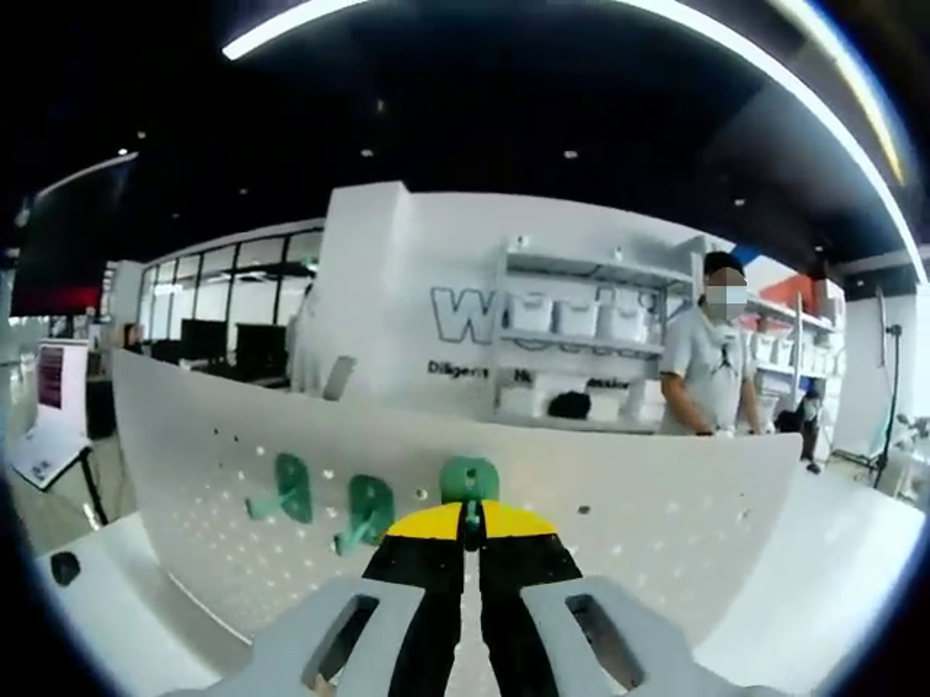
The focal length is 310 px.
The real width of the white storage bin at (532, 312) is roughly 27.4 cm.
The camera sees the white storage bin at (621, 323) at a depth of 189.4 cm.
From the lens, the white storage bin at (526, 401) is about 212.8 cm away.
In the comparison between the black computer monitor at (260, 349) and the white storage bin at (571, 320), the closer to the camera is the white storage bin.
